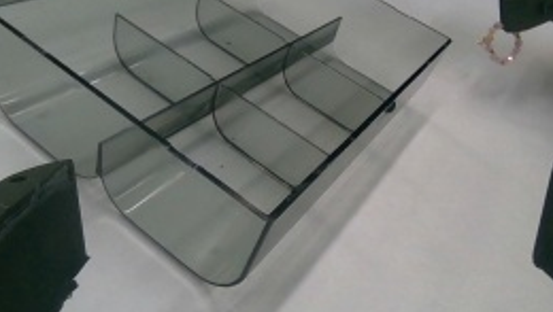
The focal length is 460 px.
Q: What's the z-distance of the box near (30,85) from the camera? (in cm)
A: 15.0 centimeters
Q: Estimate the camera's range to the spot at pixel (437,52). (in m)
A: 0.230 meters
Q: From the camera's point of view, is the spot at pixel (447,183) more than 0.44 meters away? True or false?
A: false
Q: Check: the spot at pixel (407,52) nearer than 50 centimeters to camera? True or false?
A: true
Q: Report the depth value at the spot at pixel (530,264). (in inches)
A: 8.2 inches
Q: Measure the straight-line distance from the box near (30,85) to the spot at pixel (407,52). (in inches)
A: 7.6 inches
